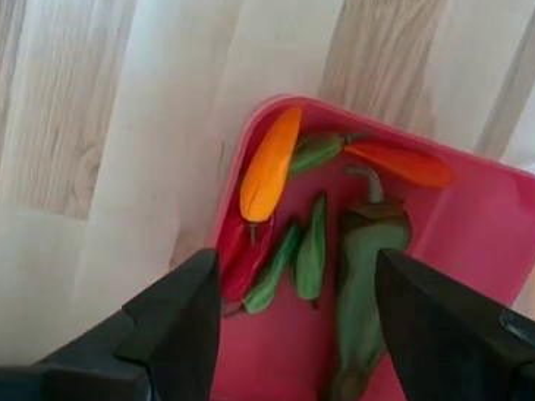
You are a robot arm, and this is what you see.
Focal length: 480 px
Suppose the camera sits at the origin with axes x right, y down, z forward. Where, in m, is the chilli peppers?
(0.006, -0.011, 0.207)
